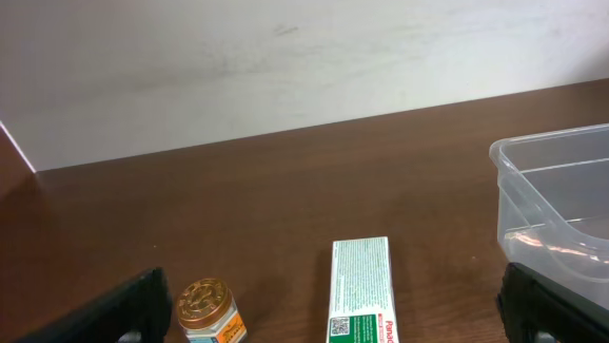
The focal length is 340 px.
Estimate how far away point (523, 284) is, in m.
0.084
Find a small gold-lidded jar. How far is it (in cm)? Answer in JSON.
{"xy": [209, 318], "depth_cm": 23.8}
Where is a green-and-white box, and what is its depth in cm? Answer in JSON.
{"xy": [361, 321], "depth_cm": 24.1}
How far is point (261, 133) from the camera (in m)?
0.638
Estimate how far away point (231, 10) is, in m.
0.533
